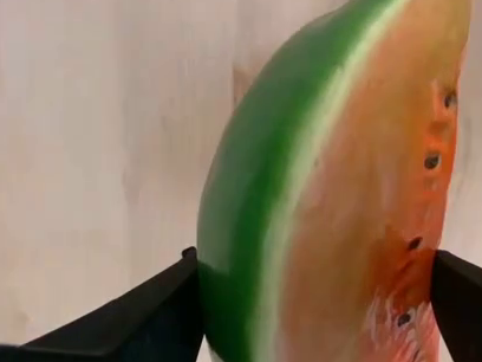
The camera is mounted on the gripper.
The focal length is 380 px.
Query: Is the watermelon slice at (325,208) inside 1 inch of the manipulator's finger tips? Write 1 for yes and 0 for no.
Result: 0
